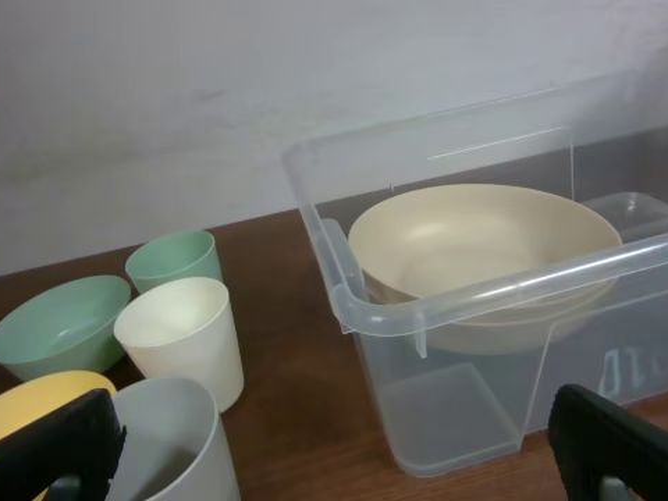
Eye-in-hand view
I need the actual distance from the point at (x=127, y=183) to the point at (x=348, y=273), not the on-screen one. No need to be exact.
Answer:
46 centimeters
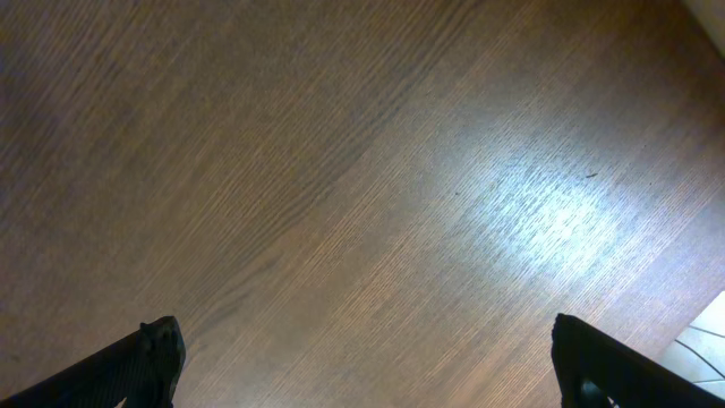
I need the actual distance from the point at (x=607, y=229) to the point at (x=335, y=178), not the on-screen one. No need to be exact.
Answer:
25 centimeters
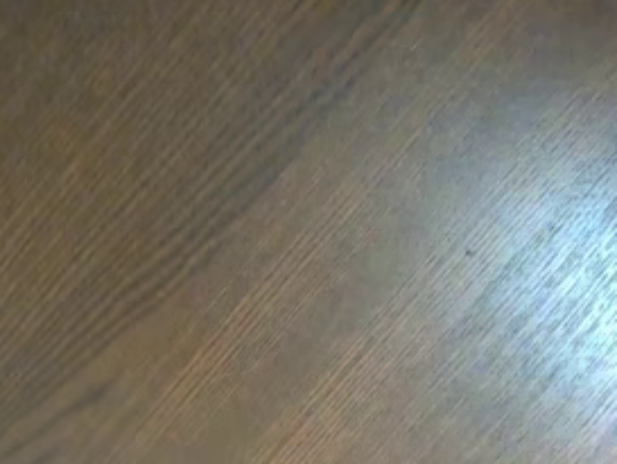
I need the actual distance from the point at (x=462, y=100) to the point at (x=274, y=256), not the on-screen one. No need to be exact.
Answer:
10 centimeters
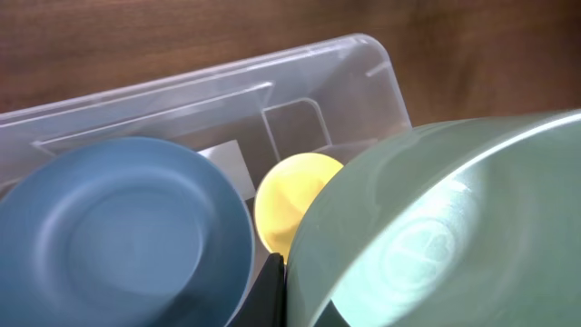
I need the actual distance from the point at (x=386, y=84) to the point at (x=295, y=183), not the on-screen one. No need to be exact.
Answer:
14 centimeters
